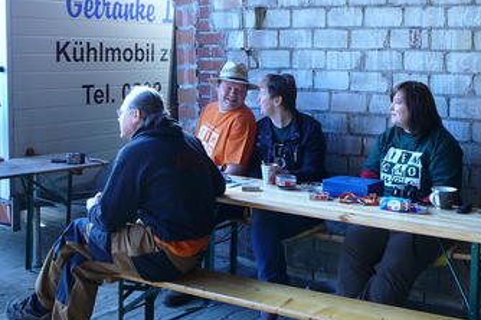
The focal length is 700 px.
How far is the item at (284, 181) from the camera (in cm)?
388.7
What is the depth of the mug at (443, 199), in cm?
333.9
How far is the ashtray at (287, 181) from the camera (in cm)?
388.7
